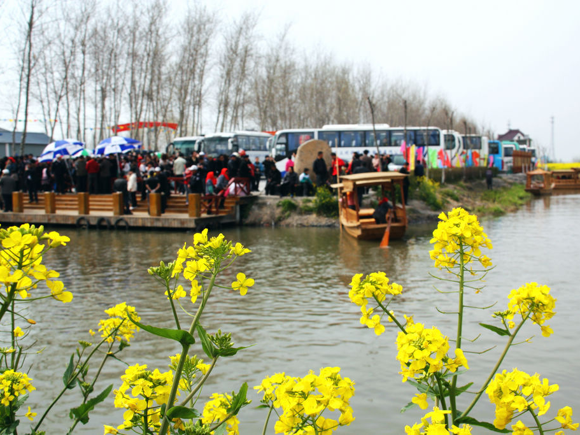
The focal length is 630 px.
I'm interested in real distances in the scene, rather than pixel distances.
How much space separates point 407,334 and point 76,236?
18.3 m

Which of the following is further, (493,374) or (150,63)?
(150,63)

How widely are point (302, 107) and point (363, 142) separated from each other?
23.1m

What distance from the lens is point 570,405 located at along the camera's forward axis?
5836mm

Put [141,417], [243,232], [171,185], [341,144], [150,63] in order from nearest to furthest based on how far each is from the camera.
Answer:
[141,417], [243,232], [171,185], [341,144], [150,63]

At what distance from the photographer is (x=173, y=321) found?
8.67 metres

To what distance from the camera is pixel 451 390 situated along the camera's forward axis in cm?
244

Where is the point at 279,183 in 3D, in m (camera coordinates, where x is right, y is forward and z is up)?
(-0.41, 23.79, 1.31)

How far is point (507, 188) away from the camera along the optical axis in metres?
39.4

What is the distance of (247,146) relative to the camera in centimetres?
3996

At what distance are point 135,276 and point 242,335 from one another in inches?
192

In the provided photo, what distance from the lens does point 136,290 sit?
10.9 meters

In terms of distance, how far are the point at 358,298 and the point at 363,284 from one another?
7 cm

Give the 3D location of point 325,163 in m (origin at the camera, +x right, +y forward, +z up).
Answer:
(1.34, 23.68, 2.04)

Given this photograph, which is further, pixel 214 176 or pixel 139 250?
pixel 214 176

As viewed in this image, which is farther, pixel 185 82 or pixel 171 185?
pixel 185 82

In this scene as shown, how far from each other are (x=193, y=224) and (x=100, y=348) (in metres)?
11.9

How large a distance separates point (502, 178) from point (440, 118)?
33685mm

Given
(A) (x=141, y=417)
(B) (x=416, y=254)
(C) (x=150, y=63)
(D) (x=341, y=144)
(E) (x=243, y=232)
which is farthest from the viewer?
(C) (x=150, y=63)

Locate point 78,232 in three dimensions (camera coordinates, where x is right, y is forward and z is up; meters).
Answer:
(-6.90, 20.32, -0.48)

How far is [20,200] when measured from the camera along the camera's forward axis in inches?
893

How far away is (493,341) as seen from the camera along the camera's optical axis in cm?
787

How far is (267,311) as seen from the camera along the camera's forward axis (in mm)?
9339
